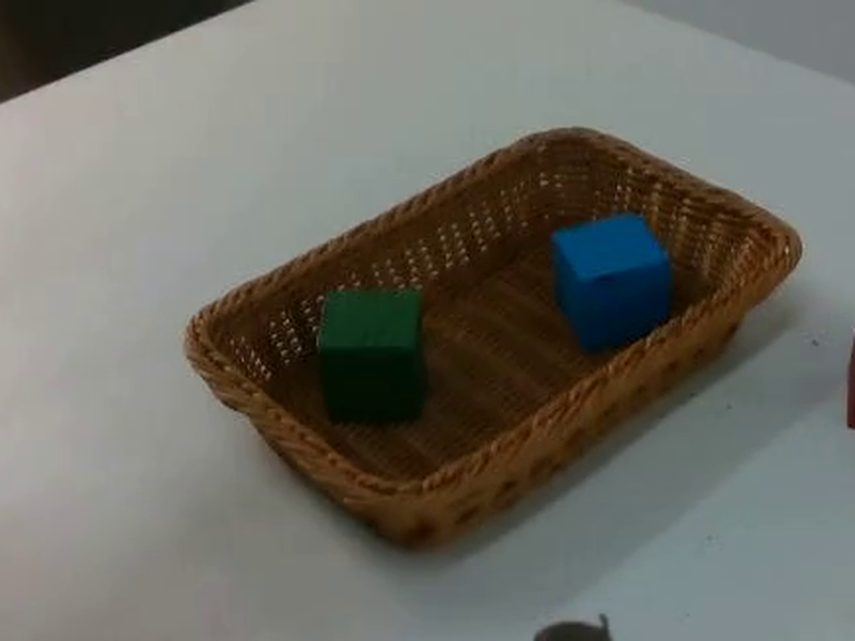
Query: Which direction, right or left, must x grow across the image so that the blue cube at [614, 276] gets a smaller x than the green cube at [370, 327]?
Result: Left.
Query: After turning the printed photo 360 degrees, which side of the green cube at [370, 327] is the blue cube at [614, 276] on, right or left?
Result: Right.
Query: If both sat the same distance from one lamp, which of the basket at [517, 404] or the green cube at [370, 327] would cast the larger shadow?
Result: The basket.
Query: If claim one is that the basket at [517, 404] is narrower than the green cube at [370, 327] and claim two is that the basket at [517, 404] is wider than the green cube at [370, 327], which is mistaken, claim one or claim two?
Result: Claim one.
